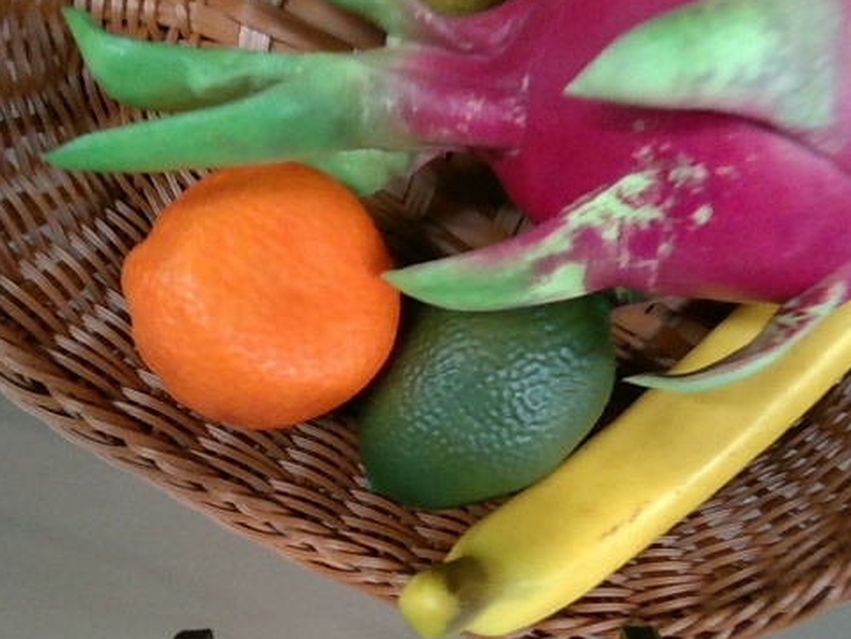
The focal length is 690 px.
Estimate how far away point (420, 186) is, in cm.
22.4
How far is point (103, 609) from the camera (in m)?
0.278
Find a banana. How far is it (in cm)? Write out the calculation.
Pixel: (673, 468)
Opposite edges: (639, 399), (713, 494)
Apparent span = √((713 - 639)² + (494 - 399)²) = 120 px
Actual span ≈ 3.5 cm
Distance = focal length × actual span / apparent span = 690 × 3.5 / 120 = 20.1 cm
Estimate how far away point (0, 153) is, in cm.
19.3
